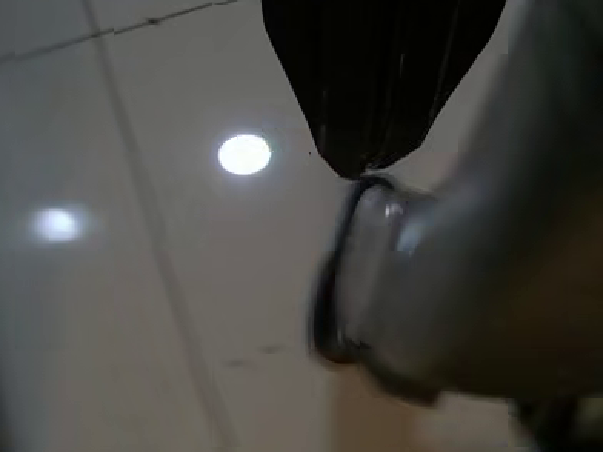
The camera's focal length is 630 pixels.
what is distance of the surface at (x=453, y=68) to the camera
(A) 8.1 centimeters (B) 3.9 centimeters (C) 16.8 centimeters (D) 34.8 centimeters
A
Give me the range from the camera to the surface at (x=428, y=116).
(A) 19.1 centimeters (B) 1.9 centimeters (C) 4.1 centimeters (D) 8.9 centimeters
D
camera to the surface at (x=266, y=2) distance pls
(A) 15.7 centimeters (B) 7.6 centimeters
B
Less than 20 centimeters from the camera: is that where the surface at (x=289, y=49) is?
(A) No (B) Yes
B
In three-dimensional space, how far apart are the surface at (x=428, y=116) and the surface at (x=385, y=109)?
0.7 centimeters
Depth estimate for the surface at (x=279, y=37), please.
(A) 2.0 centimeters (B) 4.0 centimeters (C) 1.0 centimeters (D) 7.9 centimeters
D
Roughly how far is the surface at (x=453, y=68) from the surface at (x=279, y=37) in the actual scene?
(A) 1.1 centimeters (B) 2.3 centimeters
B
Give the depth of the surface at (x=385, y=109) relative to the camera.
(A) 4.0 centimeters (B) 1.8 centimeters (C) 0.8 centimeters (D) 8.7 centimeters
D
